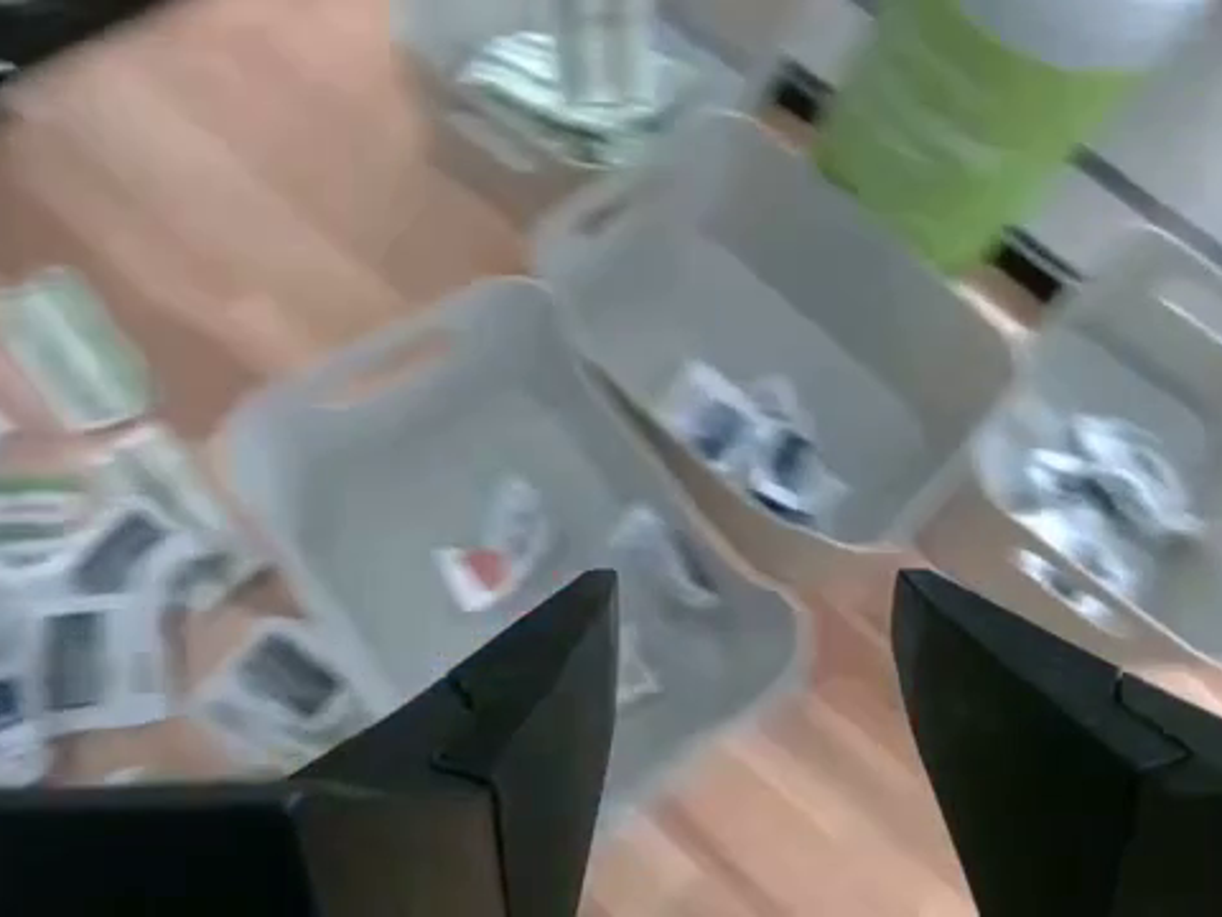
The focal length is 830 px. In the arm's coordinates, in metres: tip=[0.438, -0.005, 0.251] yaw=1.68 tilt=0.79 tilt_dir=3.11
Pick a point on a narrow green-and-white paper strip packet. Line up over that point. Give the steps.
Narrow green-and-white paper strip packet: at (82, 365)
Going straight down, the gripper lands at: (631, 750)
Offset right in the image ≈ -0.248 m
Offset up in the image ≈ 0.156 m
Image right, in the arm's axes = (cos(yaw), sin(yaw)) = (cos(1.68), sin(1.68)) = (-0.109, 0.994)
Image up, in the arm's axes = (-sin(yaw), cos(yaw)) = (-0.994, -0.109)
Move = offset right × image right + offset up × image up = -0.248 × (-0.109, 0.994) + 0.156 × (-0.994, -0.109) = (-0.128, -0.264) m
Target = tip + move = (0.438, -0.005) + (-0.128, -0.264) = (0.310, -0.269) m
Length of the move = √((-0.128)² + (-0.264)²) = 0.293 m
Lined up before moving (within 0.02 m)? 0.293 ≥ 0.02, so no
